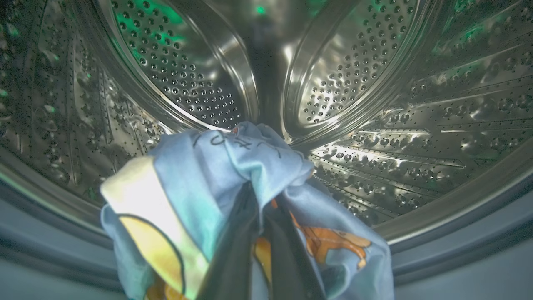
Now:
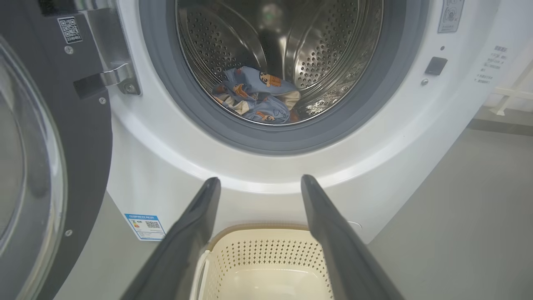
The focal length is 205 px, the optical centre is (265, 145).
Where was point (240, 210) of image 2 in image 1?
out of view
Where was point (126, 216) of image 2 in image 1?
out of view
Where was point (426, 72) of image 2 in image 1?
out of view
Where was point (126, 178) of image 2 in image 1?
out of view
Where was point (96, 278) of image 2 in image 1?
out of view
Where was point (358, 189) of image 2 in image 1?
out of view
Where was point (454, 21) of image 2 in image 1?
out of view
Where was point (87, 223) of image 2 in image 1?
out of view
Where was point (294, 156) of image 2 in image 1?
out of view
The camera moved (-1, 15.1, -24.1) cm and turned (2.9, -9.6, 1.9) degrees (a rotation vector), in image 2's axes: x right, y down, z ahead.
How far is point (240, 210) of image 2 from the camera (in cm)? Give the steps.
In image 1: out of view, so can't triangulate
Estimated depth ≈ 40.1 cm
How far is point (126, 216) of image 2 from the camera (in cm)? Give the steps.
In image 1: out of view, so can't triangulate
Estimated depth ≈ 41.5 cm
